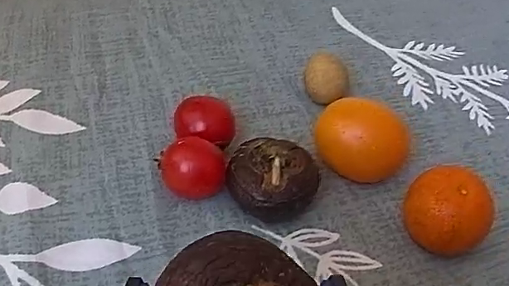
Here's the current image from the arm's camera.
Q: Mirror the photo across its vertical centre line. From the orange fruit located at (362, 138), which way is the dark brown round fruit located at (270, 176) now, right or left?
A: Right
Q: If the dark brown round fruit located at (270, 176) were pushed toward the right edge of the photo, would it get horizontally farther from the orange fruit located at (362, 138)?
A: No
